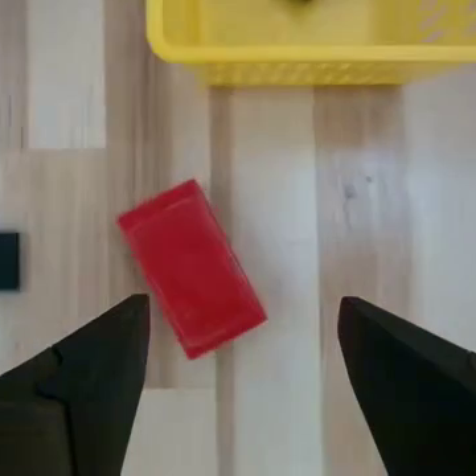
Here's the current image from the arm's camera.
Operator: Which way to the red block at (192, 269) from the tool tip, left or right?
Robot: Left
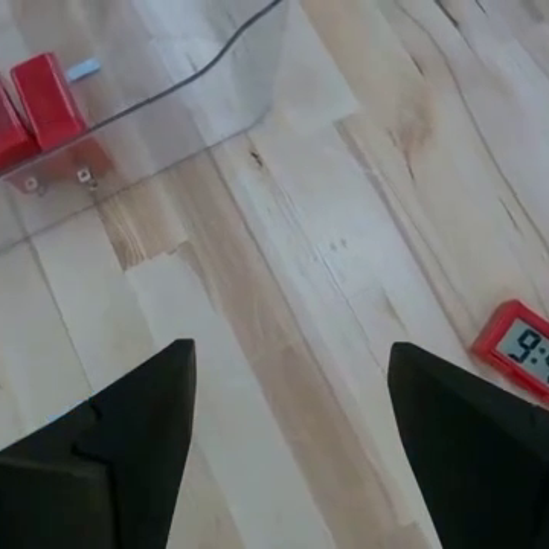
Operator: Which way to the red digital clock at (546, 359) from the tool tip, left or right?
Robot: Right
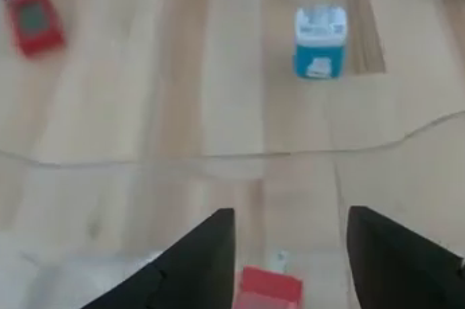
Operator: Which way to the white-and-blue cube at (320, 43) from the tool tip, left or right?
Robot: Right
